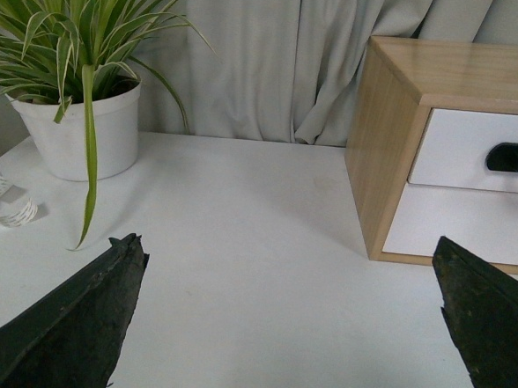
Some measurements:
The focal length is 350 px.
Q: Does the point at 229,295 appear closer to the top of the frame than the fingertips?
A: no
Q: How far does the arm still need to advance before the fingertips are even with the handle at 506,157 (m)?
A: roughly 0.204m
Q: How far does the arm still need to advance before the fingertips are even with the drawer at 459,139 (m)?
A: roughly 0.213m
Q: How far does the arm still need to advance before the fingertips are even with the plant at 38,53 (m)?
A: roughly 0.317m
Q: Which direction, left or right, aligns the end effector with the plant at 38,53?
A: left
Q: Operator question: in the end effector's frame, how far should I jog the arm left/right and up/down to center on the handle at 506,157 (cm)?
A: right: 21.9cm, then down: 7.1cm
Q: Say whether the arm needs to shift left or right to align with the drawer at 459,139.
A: right
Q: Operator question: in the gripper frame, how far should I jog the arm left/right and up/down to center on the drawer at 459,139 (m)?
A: right: 0.177m, then down: 0.058m
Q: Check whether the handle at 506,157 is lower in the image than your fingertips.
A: no
